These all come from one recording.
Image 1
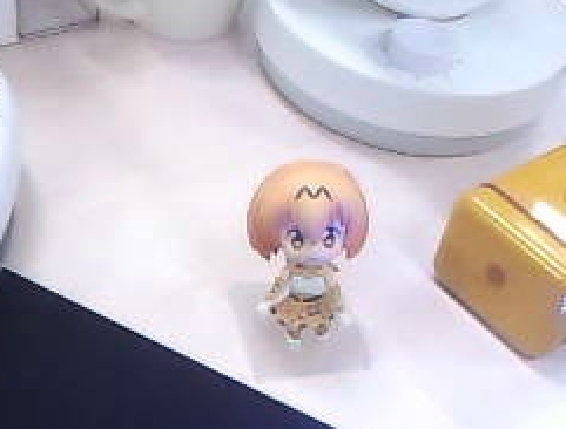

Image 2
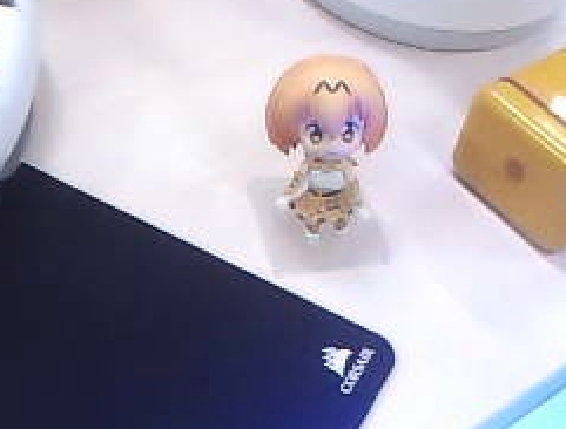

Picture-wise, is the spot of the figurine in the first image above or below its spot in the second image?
below
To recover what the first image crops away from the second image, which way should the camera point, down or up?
down
